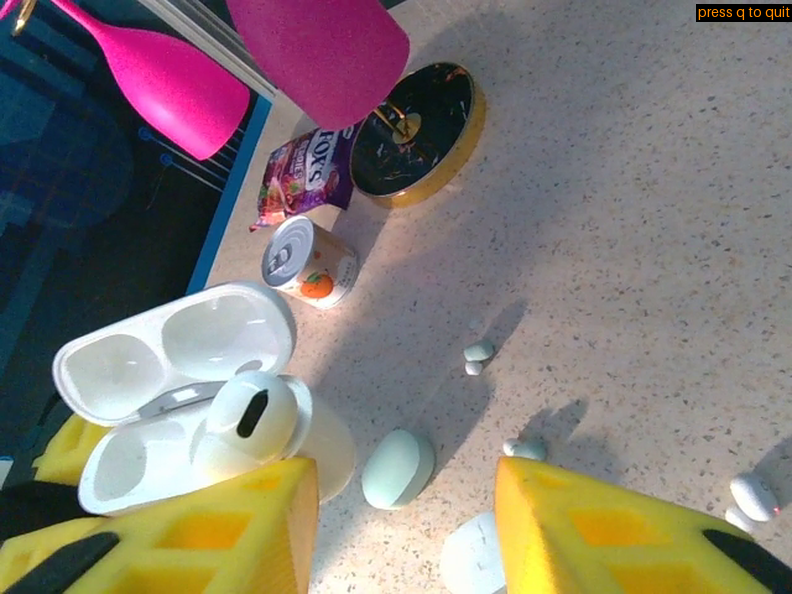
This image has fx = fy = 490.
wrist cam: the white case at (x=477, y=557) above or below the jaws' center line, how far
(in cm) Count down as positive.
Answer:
+18.6
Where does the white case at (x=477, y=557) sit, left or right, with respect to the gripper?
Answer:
right
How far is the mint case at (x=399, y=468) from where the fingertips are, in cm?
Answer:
26.0
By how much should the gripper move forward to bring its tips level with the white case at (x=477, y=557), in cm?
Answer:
11.8
